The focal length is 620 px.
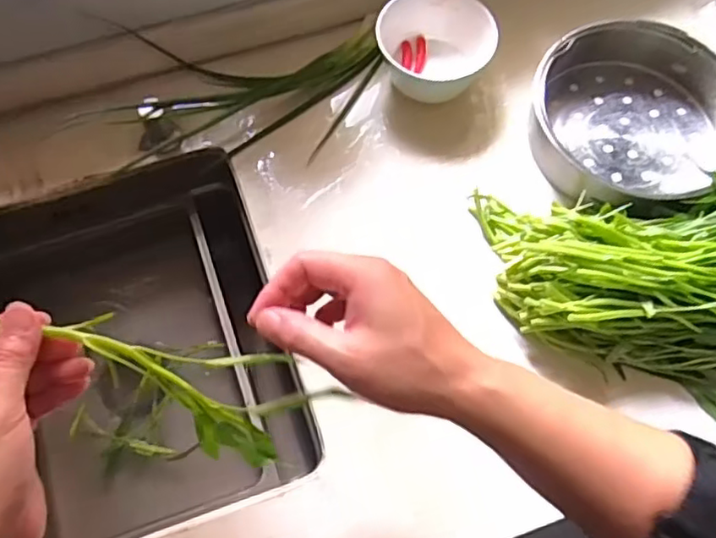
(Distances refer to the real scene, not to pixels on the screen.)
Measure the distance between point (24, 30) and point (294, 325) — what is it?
0.49 metres

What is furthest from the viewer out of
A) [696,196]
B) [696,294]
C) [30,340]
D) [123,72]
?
[123,72]

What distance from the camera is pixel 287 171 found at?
0.68 meters

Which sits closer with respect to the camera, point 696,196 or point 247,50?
point 696,196

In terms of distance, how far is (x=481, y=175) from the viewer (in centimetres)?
67.4

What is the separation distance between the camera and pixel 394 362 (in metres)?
0.33

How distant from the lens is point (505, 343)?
0.61 metres

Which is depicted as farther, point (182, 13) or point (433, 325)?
point (182, 13)

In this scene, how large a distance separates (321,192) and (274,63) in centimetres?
17.8

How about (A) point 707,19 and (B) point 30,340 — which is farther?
(A) point 707,19

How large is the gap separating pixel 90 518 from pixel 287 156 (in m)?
0.44

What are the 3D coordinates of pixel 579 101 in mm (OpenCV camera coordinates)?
(251, -189, 715)

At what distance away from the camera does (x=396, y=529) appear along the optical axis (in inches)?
21.08

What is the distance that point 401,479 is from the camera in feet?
1.80

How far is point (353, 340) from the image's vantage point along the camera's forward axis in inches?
13.07

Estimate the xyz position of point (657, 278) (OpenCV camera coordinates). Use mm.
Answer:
(254, 8, 536)

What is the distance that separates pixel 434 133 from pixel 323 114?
163 mm

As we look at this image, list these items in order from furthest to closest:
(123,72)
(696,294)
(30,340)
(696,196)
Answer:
1. (123,72)
2. (696,196)
3. (696,294)
4. (30,340)

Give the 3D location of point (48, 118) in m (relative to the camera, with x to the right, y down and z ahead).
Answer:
(-0.331, -0.161, 0.660)

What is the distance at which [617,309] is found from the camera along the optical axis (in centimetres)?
54.1

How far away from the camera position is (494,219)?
634 millimetres

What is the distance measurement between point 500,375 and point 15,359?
25.2 centimetres

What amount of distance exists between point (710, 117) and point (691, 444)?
493 millimetres
